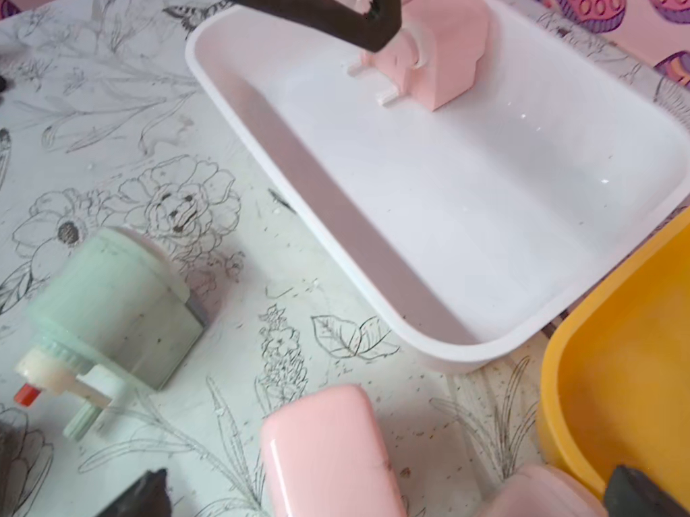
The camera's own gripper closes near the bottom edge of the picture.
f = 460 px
The sideways correction needed to align the end effector with the white tray at 478,207 is 7.0 centimetres right.
Ignoring sideways offset, the white tray at 478,207 is ahead of the fingertips along the gripper's pointing direction by 28.0 centimetres.
